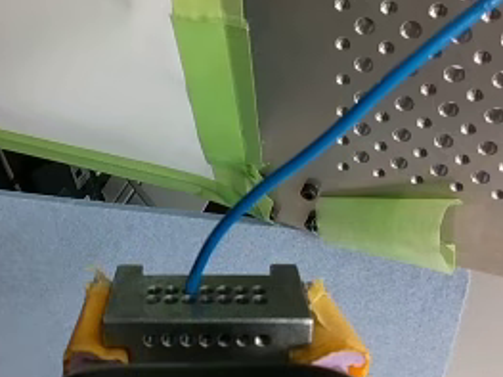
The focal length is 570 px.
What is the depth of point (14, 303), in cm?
57.4
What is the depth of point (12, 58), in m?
0.406
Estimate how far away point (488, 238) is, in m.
0.323
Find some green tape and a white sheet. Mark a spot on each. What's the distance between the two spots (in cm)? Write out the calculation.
Green tape: pixel (389, 228), depth ≈ 33.8 cm
White sheet: pixel (69, 77), depth ≈ 38.7 cm
Difference in the image plane ≈ 22.2 cm
Depth difference = 38.7 - 33.8 = 4.9 cm
Straight-line distance = sqrt(difference in the image plane^2 + depth difference^2) = sqrt(22.2^2 + 4.9^2) = 22.7 cm
